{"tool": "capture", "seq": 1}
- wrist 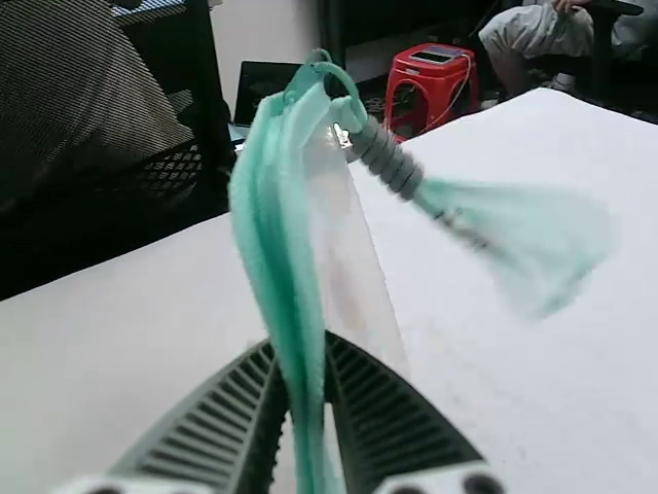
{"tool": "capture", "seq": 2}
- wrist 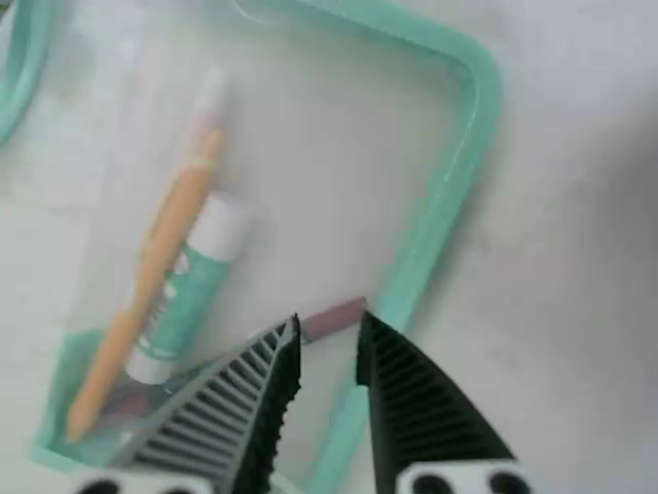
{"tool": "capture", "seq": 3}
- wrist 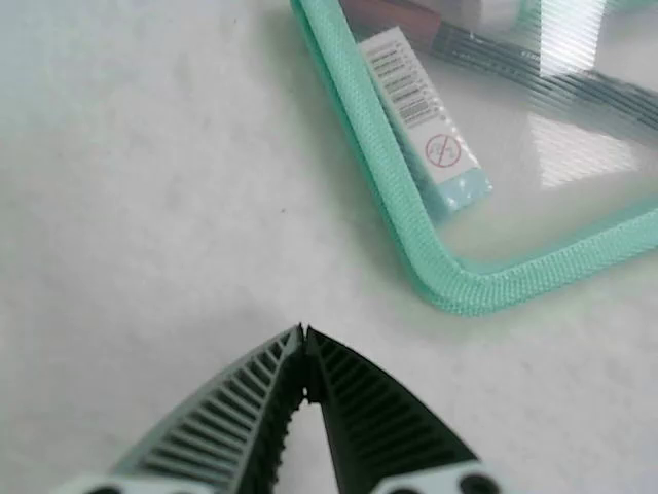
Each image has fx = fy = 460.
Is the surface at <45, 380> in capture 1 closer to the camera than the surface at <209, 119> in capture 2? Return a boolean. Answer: False
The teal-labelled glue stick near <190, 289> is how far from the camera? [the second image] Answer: 199 mm
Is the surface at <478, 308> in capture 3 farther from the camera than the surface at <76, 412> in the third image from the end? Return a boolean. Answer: False
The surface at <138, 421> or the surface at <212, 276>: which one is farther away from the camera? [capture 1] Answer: The surface at <212, 276>
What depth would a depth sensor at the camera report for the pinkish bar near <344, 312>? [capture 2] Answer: 196 mm
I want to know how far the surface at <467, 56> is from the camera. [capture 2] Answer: 169 mm
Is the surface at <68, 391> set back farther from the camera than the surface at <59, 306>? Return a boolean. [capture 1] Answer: False
